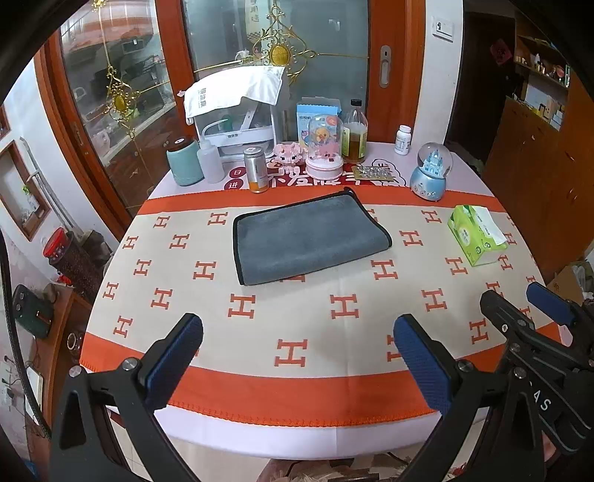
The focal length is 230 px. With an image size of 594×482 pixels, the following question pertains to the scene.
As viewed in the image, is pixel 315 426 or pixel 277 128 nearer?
pixel 315 426

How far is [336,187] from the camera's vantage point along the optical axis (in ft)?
1.89

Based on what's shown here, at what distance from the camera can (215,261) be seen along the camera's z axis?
17.57 inches

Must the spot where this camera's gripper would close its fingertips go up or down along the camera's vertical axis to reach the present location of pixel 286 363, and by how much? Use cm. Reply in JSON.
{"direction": "down", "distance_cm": 13.5}

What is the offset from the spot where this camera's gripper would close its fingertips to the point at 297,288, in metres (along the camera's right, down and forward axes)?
(0.003, 0.031, 0.268)

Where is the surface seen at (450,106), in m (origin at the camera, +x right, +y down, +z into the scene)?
(0.596, -0.561, 0.595)

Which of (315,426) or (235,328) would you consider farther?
(235,328)

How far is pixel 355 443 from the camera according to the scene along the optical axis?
230mm

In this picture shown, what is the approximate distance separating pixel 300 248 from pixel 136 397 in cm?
39.7

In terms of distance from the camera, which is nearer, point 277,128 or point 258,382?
point 258,382

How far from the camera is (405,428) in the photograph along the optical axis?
0.23 metres

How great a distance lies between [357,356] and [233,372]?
0.632ft

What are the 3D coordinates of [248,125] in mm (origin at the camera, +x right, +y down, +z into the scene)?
(-140, -374, 597)

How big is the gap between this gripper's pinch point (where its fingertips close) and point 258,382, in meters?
0.24

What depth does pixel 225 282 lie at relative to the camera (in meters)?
0.41

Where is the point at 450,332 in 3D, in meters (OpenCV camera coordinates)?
(0.272, 0.144, 0.317)

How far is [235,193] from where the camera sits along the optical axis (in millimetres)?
583

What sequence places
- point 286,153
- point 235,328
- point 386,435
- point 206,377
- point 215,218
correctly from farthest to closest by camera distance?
point 286,153, point 215,218, point 235,328, point 206,377, point 386,435

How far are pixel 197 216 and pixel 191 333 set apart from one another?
1.637 ft

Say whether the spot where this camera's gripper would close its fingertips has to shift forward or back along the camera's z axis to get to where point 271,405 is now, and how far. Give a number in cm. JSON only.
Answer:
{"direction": "forward", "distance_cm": 14.5}

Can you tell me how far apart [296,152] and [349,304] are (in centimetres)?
43.2

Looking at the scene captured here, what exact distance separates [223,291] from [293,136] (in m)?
0.56

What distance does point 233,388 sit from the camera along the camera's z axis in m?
0.29

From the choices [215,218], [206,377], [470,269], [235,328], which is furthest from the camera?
[215,218]

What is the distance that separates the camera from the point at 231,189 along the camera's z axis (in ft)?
1.96

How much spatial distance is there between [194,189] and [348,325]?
0.56 meters

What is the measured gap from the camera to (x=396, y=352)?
1.025ft
